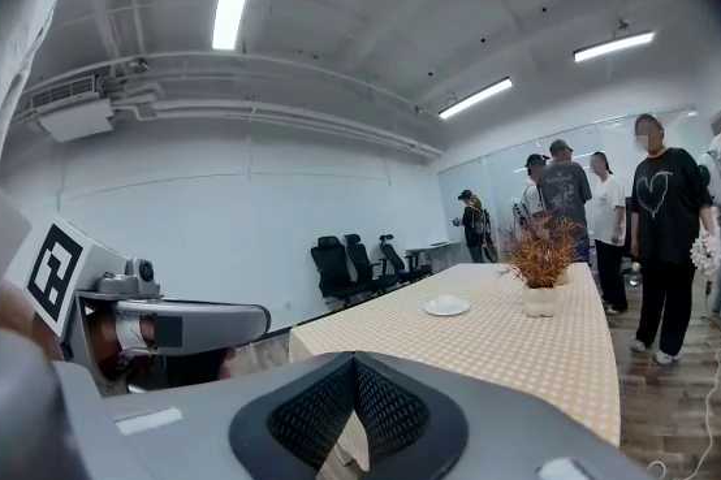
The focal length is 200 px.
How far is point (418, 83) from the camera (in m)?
2.773
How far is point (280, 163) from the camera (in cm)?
246.1
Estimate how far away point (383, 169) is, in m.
3.496
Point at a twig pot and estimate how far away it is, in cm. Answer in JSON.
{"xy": [539, 260], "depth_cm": 36.2}
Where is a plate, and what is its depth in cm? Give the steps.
Pixel: (448, 305)
Endpoints: (424, 305), (469, 305)
Apparent span = 469 - 424 = 45 px
Physical span: about 15.2 cm
Distance from the camera = focal length * physical span / apparent span = 200 * 15.2 / 45 = 67.6 cm
